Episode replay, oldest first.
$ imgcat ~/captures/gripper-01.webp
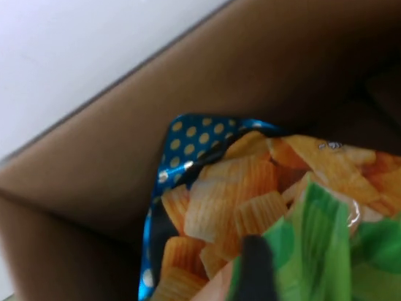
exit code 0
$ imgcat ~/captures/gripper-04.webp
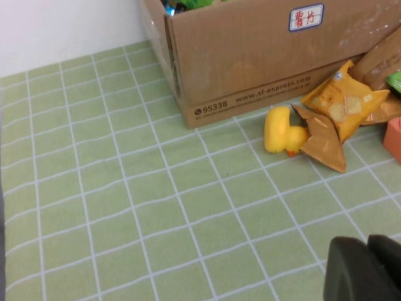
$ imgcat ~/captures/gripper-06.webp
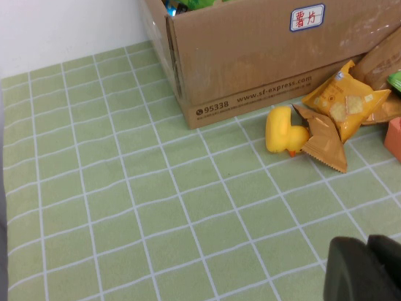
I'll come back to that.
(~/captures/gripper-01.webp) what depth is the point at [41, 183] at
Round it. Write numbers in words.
Twenty-one centimetres.
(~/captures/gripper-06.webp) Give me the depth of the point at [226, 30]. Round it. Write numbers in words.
Forty-four centimetres.
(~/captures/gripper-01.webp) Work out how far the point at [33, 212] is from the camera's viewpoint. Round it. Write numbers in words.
Twenty-one centimetres.
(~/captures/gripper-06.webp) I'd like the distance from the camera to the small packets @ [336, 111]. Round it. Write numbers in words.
Forty-nine centimetres.
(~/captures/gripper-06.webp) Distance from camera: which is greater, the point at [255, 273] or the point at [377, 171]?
The point at [377, 171].
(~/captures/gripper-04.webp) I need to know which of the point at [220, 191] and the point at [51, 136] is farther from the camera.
The point at [51, 136].
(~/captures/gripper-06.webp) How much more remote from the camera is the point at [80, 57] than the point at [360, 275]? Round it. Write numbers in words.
Fifty-seven centimetres.
